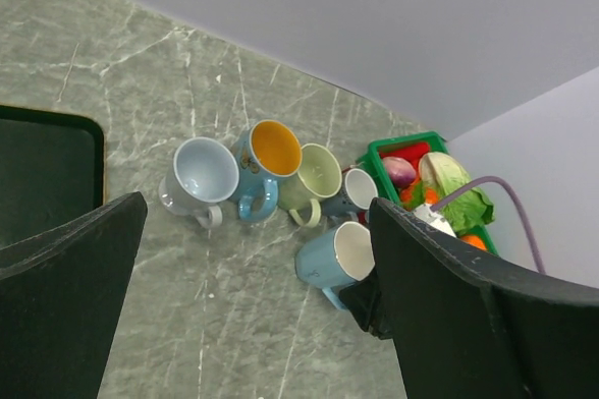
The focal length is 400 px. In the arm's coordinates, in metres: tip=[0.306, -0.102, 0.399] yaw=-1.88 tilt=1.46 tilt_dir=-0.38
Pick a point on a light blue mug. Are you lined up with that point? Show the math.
Light blue mug: at (337, 259)
Going straight down, the gripper lands at: (71, 329)
Error right in the image ≈ 0.275 m
Error up in the image ≈ 0.096 m
Image right, in the arm's axes = (cos(yaw), sin(yaw)) = (cos(-1.88), sin(-1.88)) = (-0.304, -0.953)
Image up, in the arm's axes = (-sin(yaw), cos(yaw)) = (0.953, -0.304)
Move = error right × image right + error up × image up = 0.275 × (-0.304, -0.953) + 0.096 × (0.953, -0.304) = (0.008, -0.291) m
Target = tip + move = (0.306, -0.102) + (0.008, -0.291) = (0.314, -0.393) m
Length of the move = √(0.008² + (-0.291)²) = 0.291 m
Lined up (within 0.02 m)? 0.291 ≥ 0.02, so no
